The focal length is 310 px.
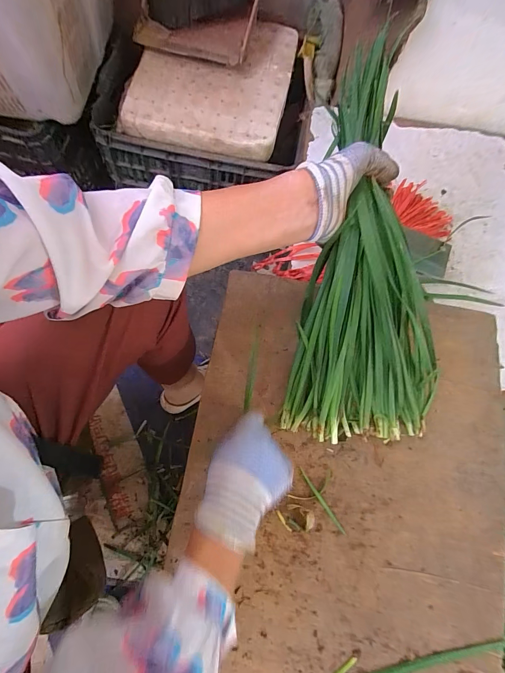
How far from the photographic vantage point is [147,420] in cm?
73.9

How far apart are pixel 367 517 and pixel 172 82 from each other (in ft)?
2.919

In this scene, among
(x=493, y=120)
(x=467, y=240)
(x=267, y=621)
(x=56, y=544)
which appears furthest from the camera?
(x=493, y=120)

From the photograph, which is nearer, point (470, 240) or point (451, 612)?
point (451, 612)

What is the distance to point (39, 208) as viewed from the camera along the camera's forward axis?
21.4cm

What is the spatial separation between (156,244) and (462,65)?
2.416ft

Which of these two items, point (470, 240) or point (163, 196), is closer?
point (163, 196)

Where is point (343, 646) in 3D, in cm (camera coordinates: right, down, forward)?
(10.2, 36.4, 33.3)

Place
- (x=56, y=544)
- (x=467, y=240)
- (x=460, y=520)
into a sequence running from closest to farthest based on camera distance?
(x=56, y=544), (x=460, y=520), (x=467, y=240)

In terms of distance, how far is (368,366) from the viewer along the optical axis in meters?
0.386

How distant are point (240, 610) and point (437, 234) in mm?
715

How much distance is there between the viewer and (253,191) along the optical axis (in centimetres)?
30.2

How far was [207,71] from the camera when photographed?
71.7cm

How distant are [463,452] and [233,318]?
0.351 metres

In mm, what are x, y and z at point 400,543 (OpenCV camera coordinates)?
(177, 257, 371)

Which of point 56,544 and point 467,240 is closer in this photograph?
point 56,544

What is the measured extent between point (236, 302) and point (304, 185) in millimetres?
195

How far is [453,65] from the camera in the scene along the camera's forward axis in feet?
2.187

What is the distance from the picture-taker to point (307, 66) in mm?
759

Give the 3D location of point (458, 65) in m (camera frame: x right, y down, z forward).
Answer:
(0.367, -0.487, 0.667)

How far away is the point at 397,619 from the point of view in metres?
0.344

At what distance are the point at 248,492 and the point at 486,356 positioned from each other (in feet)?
1.291

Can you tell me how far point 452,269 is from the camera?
652 mm
